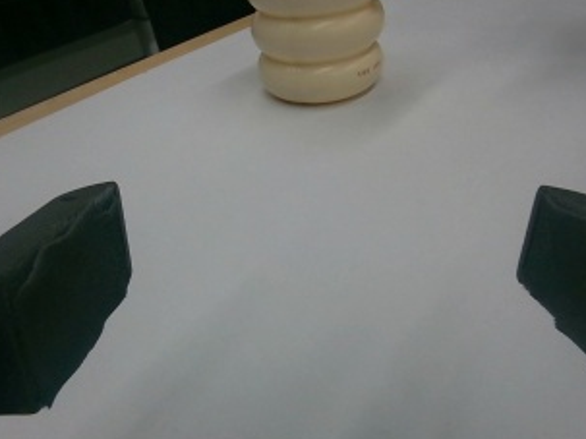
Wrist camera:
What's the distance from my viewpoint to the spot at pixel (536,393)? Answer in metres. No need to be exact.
Close to 0.14 m.

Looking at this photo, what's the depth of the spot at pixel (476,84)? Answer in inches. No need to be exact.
Roughly 13 in.

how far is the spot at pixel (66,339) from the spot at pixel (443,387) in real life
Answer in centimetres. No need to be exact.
Close to 13 cm.

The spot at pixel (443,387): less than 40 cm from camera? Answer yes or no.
Yes

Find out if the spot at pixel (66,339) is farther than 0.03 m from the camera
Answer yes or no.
Yes

